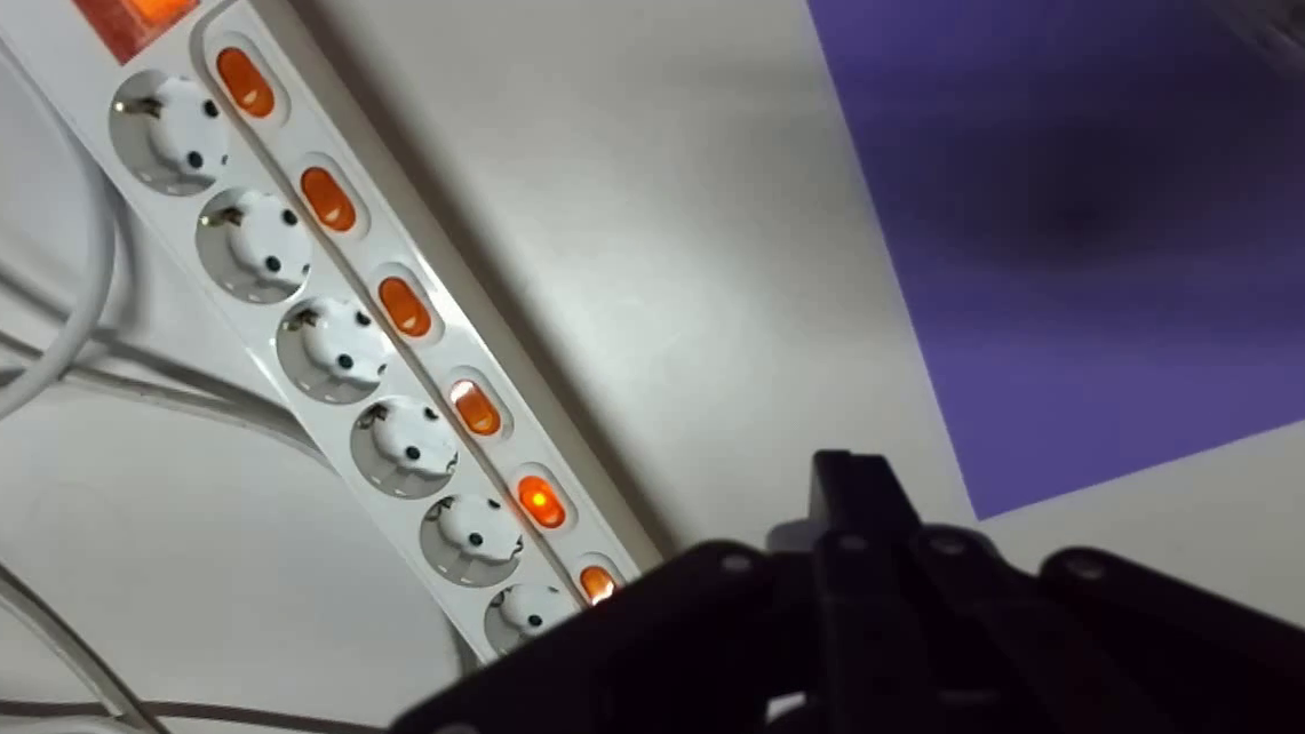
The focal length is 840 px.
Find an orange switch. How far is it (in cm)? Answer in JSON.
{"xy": [329, 201], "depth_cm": 27.5}
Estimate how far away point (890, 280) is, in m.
0.312
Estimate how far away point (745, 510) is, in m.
0.346
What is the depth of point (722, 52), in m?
0.289
